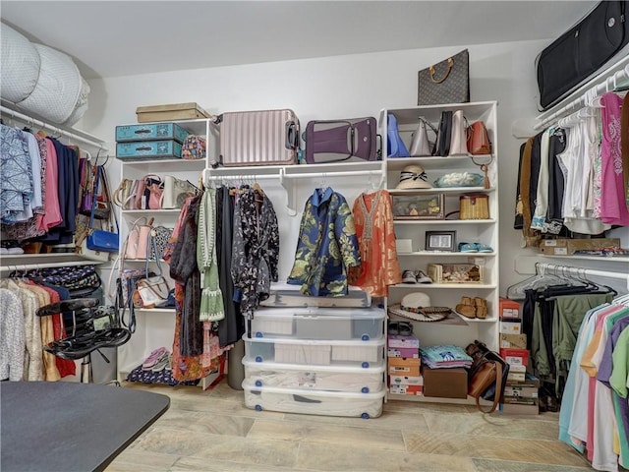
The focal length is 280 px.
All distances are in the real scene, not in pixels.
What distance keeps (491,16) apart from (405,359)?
98.7 inches

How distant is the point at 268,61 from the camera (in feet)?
8.13

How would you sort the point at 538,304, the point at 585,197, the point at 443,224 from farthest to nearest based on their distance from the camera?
the point at 443,224, the point at 538,304, the point at 585,197

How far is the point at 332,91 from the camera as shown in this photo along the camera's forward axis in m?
2.42

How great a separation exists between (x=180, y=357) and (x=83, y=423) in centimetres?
147

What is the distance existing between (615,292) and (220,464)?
2473 mm

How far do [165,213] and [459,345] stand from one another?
2743 mm

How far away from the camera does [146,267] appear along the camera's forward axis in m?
2.31

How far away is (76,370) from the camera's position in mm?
2029

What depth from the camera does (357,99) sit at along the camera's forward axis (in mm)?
2389

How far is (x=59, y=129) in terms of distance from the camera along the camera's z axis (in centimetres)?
220

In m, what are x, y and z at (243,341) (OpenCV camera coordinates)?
(-0.56, 0.83, 2.19)

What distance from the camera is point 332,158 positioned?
6.97ft

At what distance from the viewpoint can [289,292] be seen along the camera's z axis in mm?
1998

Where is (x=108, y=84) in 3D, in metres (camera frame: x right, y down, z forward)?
(-1.98, -1.46, 2.68)

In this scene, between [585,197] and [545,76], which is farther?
[545,76]

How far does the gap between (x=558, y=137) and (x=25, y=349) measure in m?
3.62

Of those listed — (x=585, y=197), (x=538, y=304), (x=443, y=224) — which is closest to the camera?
(x=585, y=197)

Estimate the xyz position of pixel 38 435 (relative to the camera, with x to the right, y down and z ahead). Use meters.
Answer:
(-0.57, 0.41, 0.58)

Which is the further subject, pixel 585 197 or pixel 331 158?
pixel 331 158

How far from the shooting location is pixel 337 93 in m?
2.41

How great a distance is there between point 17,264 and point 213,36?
2259mm
